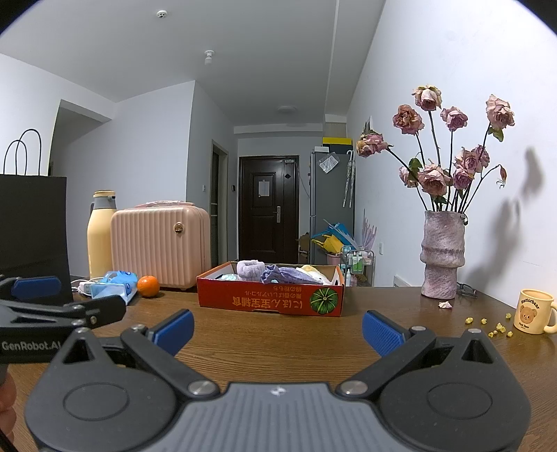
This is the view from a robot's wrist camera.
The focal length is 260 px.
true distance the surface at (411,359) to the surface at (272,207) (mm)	4958
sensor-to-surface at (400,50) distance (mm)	1095
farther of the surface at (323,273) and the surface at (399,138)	surface at (399,138)
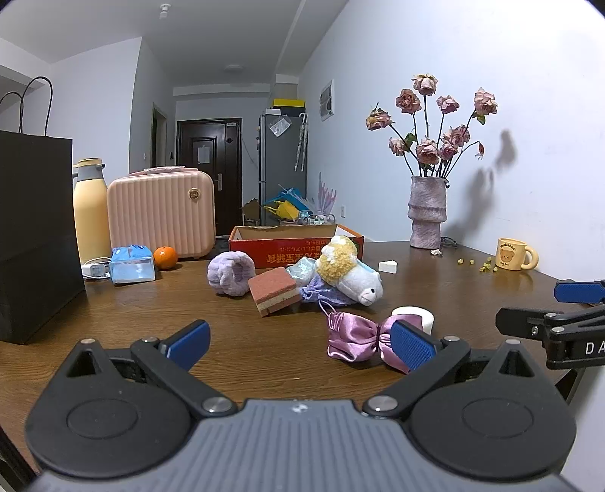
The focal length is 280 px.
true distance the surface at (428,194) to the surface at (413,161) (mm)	520
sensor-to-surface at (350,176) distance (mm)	2036
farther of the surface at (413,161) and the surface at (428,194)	surface at (413,161)
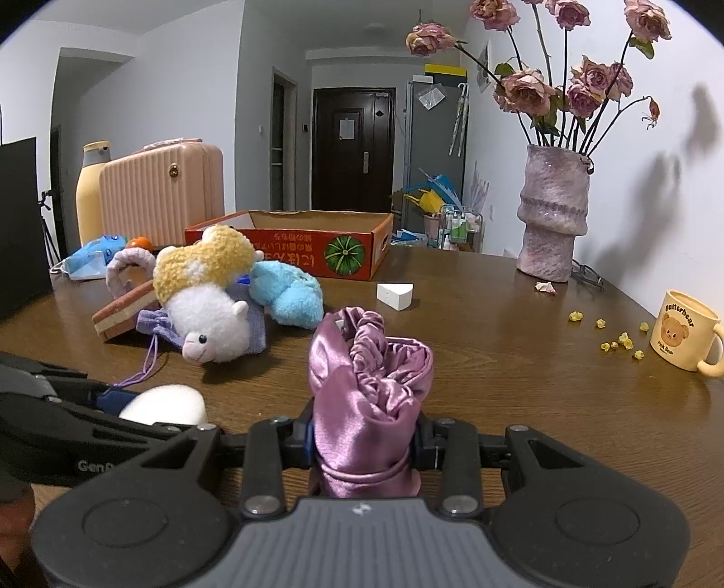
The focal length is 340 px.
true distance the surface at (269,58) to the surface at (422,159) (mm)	1979
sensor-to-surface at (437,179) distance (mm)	2443
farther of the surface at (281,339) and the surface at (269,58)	surface at (269,58)
